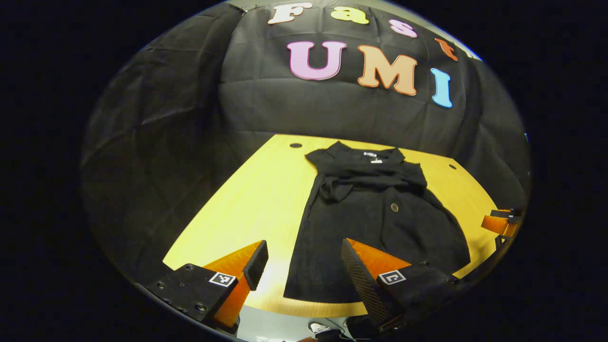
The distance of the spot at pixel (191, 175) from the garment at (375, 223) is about 702 mm.
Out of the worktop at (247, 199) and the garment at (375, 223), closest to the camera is the garment.
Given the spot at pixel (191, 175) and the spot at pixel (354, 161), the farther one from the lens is the spot at pixel (191, 175).
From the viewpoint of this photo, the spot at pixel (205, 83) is 498 mm away.
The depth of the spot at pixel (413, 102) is 544 mm.
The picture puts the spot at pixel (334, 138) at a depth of 783 mm.
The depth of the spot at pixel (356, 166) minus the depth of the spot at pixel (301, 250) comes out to 151 mm.
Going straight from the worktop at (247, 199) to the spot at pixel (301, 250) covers 174 mm.
